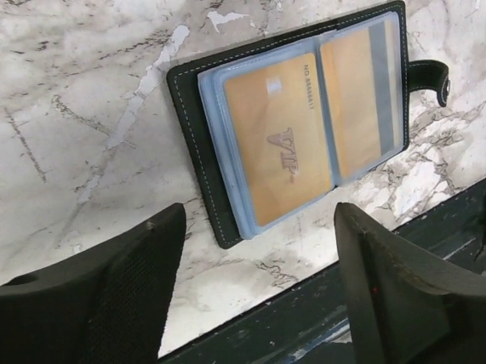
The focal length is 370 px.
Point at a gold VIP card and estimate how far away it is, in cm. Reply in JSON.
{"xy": [361, 54], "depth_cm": 21.1}
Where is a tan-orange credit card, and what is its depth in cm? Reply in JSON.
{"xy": [273, 93], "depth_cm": 18.7}
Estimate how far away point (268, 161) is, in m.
0.198
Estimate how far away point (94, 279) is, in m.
0.075
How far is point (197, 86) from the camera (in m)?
0.167
